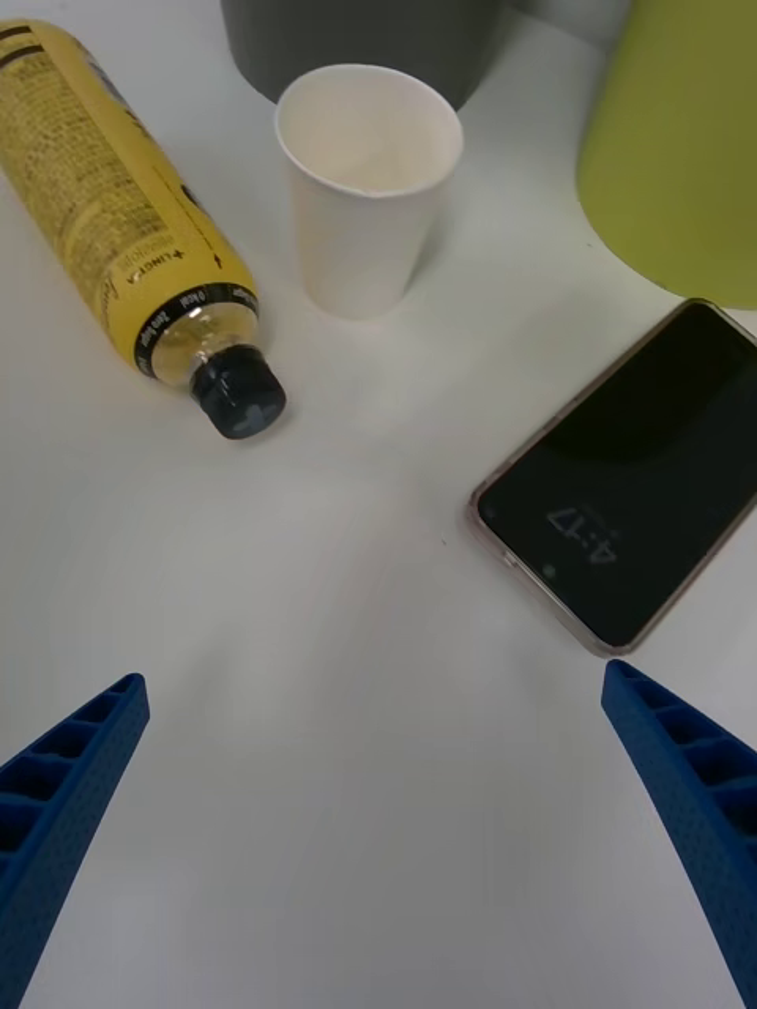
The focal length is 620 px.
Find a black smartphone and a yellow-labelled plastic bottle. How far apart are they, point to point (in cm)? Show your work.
Black smartphone: pixel (615, 506), depth ≈ 23.4 cm
Yellow-labelled plastic bottle: pixel (164, 286), depth ≈ 22.2 cm
Gap in the image plane ≈ 18.5 cm
Depth gap = 23.4 − 22.2 = 1.2 cm
Straight-line distance = √(gap in the image plane² + depth gap²) = √(18.5² + 1.2²) = 18.5 cm
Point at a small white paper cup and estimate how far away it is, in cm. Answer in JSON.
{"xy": [366, 169], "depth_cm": 27.1}
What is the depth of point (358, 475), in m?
0.270
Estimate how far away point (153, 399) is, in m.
0.273
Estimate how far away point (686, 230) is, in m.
0.301
